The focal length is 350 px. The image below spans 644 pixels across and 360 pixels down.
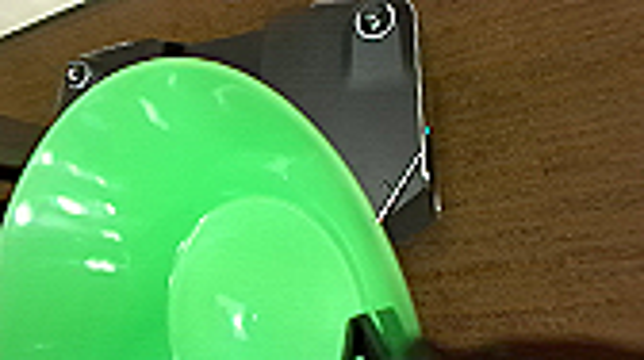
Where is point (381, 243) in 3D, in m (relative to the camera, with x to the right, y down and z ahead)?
(0.021, 0.022, 0.121)

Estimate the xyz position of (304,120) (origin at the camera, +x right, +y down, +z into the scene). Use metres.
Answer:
(-0.006, -0.023, 0.136)

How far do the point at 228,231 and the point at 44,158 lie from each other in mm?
96

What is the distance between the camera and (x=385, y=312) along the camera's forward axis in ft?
0.401

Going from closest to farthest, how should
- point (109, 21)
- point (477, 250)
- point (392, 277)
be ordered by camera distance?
point (392, 277), point (477, 250), point (109, 21)

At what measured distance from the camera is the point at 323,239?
161 mm

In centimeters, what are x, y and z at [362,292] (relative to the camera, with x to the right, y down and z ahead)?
(1.7, 4.8, 14.7)

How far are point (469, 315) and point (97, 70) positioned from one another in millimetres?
804

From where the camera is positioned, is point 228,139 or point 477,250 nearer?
point 228,139

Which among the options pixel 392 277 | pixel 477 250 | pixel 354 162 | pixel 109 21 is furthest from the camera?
pixel 109 21

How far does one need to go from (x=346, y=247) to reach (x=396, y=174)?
0.304 meters

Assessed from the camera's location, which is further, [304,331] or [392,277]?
[304,331]

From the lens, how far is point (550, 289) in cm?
57.4

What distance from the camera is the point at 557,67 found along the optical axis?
0.594m

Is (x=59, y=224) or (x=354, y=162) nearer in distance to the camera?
(x=59, y=224)

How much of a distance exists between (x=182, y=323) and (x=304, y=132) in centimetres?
12.4

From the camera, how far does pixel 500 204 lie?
0.570 meters

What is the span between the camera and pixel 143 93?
161mm

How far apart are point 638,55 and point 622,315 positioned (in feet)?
1.455

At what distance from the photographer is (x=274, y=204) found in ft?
0.576

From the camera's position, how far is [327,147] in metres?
0.133

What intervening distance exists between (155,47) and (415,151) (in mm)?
479

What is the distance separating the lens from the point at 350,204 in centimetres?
12.9
